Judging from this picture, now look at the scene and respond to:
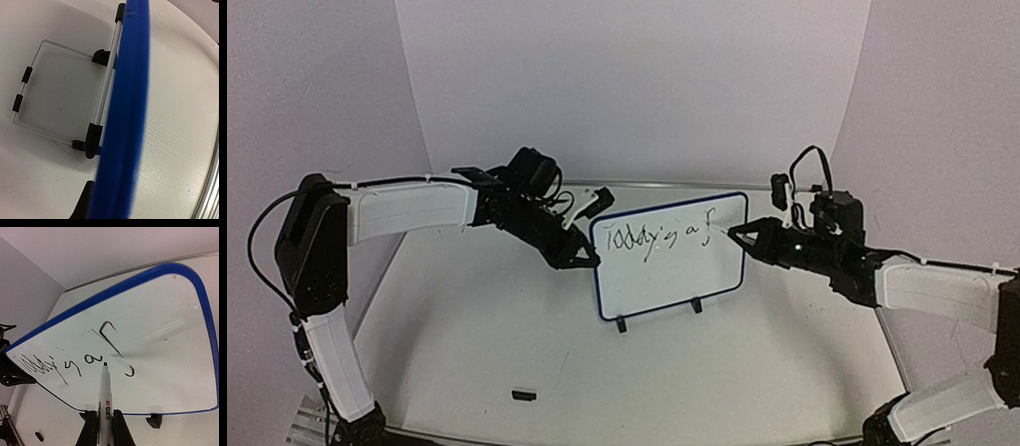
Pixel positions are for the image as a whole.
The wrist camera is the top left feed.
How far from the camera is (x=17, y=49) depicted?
238 millimetres

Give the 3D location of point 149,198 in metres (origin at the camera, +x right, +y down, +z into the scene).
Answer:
(0.073, 0.160, 0.242)

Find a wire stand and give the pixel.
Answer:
(50,86)

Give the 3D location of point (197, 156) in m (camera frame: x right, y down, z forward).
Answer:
(0.198, 0.105, 0.299)

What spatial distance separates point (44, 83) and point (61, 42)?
91mm

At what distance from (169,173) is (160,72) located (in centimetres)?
21.0

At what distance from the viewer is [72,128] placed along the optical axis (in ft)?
0.774

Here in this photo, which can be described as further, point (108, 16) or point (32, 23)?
point (108, 16)

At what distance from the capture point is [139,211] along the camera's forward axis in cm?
23.1

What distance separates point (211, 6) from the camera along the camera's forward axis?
38.9 centimetres

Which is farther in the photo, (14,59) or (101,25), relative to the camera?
(101,25)

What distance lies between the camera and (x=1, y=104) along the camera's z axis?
207mm

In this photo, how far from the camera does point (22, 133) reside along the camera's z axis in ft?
0.685

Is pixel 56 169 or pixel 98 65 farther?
pixel 98 65

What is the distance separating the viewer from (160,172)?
0.261 metres

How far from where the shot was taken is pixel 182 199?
0.857 feet

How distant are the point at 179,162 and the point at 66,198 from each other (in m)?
0.219

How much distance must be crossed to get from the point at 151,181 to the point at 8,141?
0.812ft
